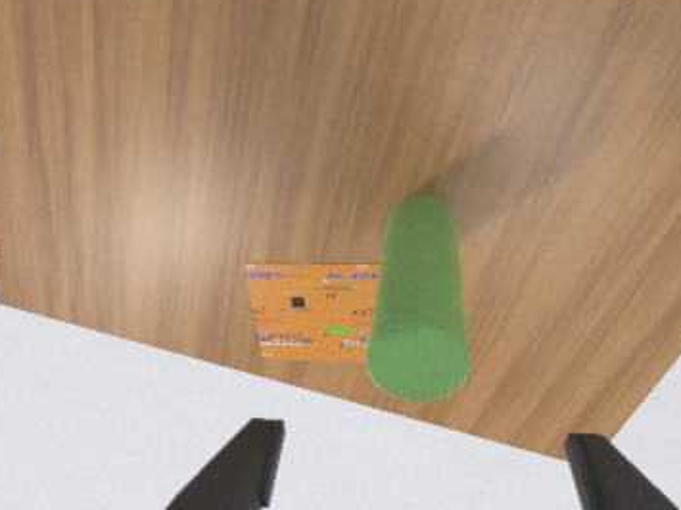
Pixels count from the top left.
Give me the depth of the card located at (x=313, y=309). Measure in mm.
232 millimeters

The point at (x=586, y=10) vs the cylinder located at (x=419, y=305): is the first one farther from the camera? Reply YES or NO.
YES

If I drew a straight line from the point at (x=355, y=175) to the point at (x=436, y=313), how long would it be (mm)?
85 millimeters

depth of the point at (x=188, y=255)
Measure in mm.
229 millimeters

Say whether the point at (x=355, y=175) sits closer to the lens than the point at (x=436, y=313) does. Reply YES or NO.
NO

